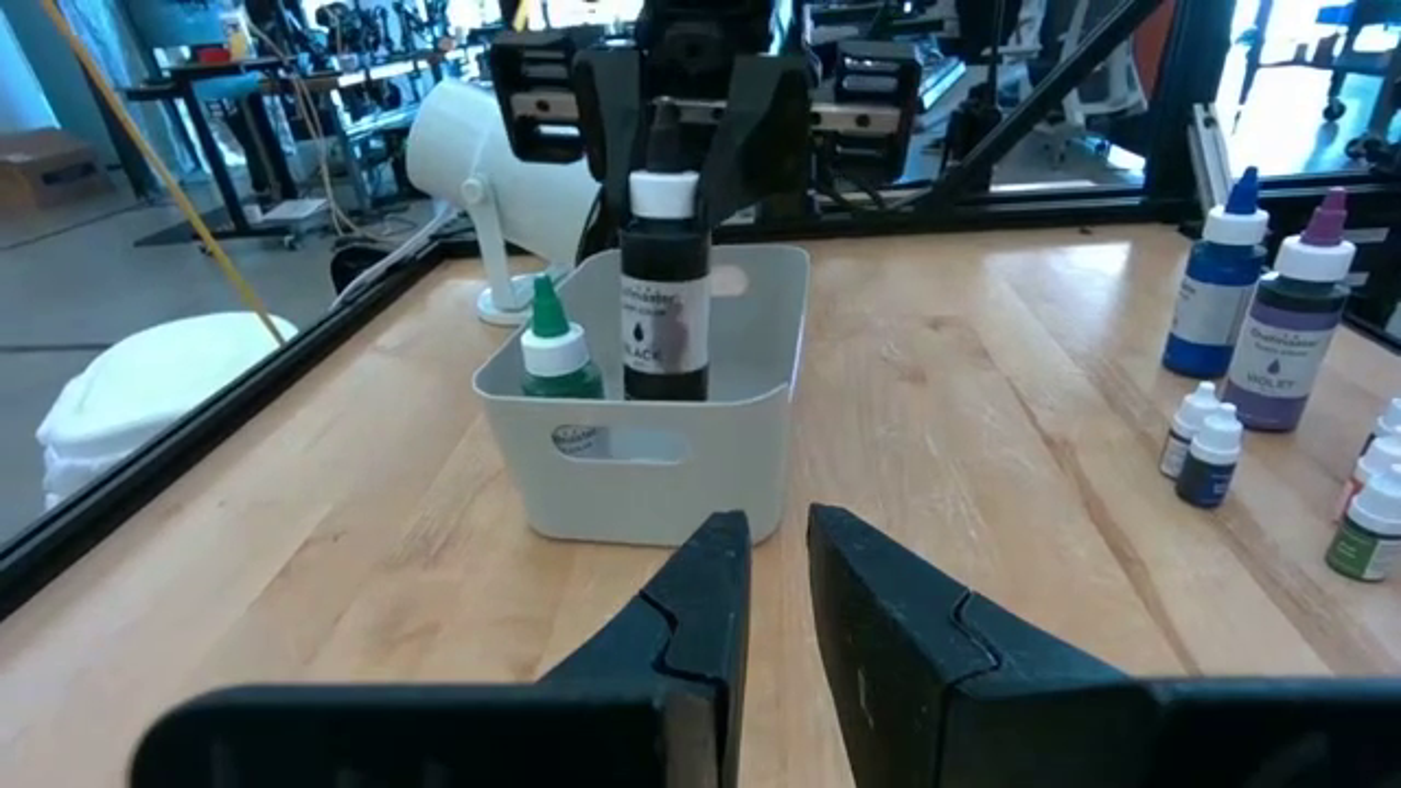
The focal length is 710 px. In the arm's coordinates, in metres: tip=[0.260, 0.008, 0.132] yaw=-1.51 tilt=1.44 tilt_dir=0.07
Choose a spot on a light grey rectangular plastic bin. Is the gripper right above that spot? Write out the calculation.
Light grey rectangular plastic bin: pixel (635, 449)
Where the gripper would land: below the image
Offset right in the image ≈ -0.047 m
Offset up in the image ≈ 0.181 m
Image right, in the arm's axes = (cos(yaw), sin(yaw)) = (cos(-1.51), sin(-1.51)) = (0.061, -0.998)
Image up, in the arm's axes = (-sin(yaw), cos(yaw)) = (0.998, 0.061)
Move = offset right × image right + offset up × image up = -0.047 × (0.061, -0.998) + 0.181 × (0.998, 0.061) = (0.178, 0.058) m
Target = tip + move = (0.260, 0.008) + (0.178, 0.058) = (0.438, 0.066) m
Distance to move = √(0.178² + 0.058²) = 0.187 m
Lined up (within 0.02 m)? 0.187 ≥ 0.02, so no
